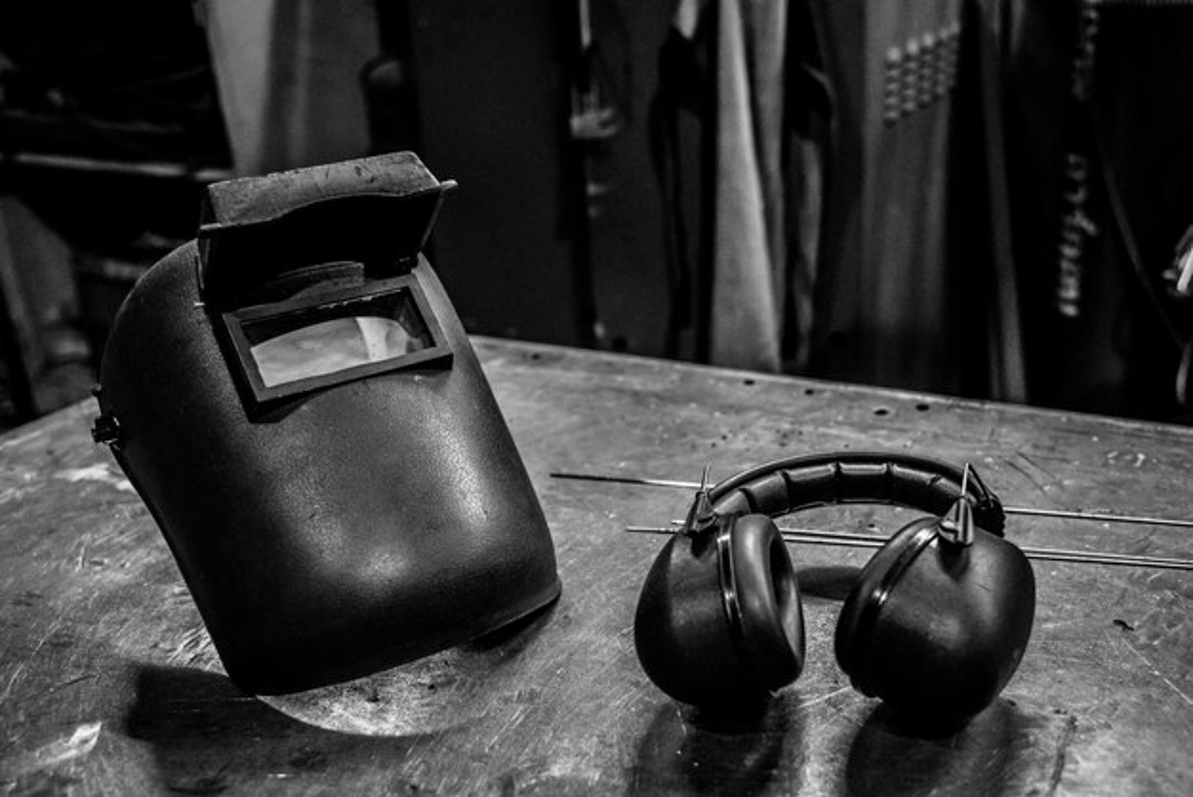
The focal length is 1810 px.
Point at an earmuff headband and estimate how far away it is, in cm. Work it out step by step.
Pixel: (854, 487)
Endpoints: (709, 490), (999, 502)
Apparent size = sqrt((999 - 709)**2 + (502 - 490)**2) = 290 px
Physical size ~ 16.3 cm
Distance from the camera = focal length * physical size / apparent size = 1810 * 16.3 / 290 = 101.7 cm
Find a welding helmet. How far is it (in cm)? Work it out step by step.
Pixel: (323, 431)
Endpoints: (242, 180), (395, 664)
Apparent size = sqrt((395 - 242)**2 + (664 - 180)**2) = 508 px
Physical size ~ 27.8 cm
Distance from the camera = focal length * physical size / apparent size = 1810 * 27.8 / 508 = 99.1 cm
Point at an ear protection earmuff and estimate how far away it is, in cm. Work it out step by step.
Pixel: (887, 616)
Endpoints: (639, 597), (1031, 586)
Apparent size = sqrt((1031 - 639)**2 + (597 - 586)**2) = 392 px
Physical size ~ 19.3 cm
Distance from the camera = focal length * physical size / apparent size = 1810 * 19.3 / 392 = 89.1 cm
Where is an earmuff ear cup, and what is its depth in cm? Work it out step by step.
Pixel: (936, 624)
Endpoints: (862, 691), (1022, 551)
Apparent size = sqrt((1022 - 862)**2 + (691 - 551)**2) = 213 px
Physical size ~ 10.3 cm
Distance from the camera = focal length * physical size / apparent size = 1810 * 10.3 / 213 = 87.5 cm
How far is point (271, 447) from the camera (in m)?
0.97
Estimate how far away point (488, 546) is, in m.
0.99
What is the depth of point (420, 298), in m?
1.05
